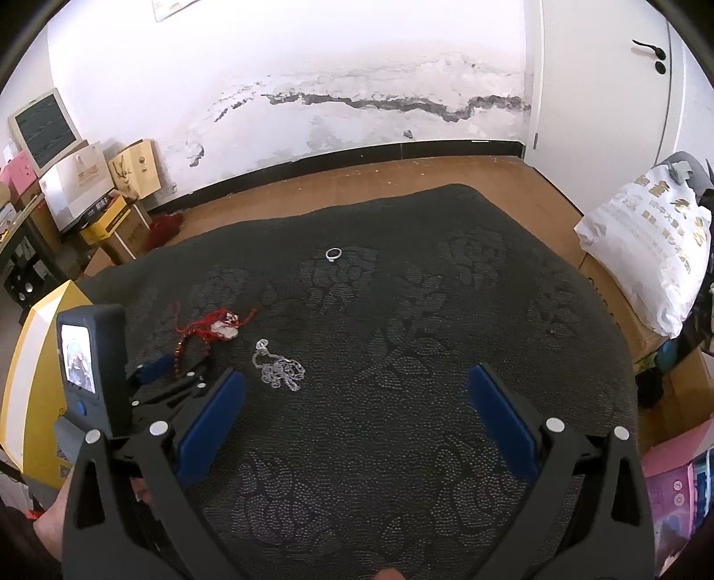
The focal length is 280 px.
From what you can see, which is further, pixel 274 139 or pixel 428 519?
pixel 274 139

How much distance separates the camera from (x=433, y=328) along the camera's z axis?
25.1 cm

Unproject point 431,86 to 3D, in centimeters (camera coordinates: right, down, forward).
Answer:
(38.6, -109.6, 111.6)

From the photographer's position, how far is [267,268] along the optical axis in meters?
0.334

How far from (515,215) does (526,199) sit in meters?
0.196

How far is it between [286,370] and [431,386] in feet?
0.428

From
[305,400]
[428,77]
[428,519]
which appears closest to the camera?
[428,519]

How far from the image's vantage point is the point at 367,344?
0.250m

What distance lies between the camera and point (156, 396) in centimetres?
16.3

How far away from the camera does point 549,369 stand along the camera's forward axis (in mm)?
202

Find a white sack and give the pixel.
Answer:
(647, 250)

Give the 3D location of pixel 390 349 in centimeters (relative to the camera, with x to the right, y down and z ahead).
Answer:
(2.9, 5.1, 24.4)

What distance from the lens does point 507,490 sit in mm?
146

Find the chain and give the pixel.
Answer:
[279,368]

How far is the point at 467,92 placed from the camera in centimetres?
112.8

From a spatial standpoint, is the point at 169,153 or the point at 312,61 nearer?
the point at 312,61

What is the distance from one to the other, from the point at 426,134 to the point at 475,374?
1.576 m

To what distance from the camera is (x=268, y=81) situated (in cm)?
102.8

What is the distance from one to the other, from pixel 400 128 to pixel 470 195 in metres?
1.186
